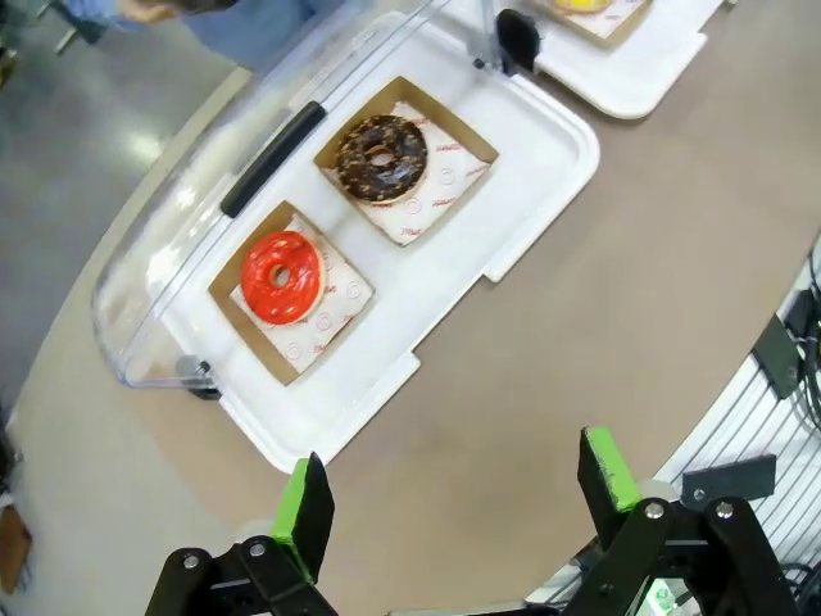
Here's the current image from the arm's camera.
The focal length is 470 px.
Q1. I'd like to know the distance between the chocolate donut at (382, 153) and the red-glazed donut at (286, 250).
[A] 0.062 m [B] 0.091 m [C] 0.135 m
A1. [C] 0.135 m

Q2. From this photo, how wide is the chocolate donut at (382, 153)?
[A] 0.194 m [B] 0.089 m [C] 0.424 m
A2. [B] 0.089 m

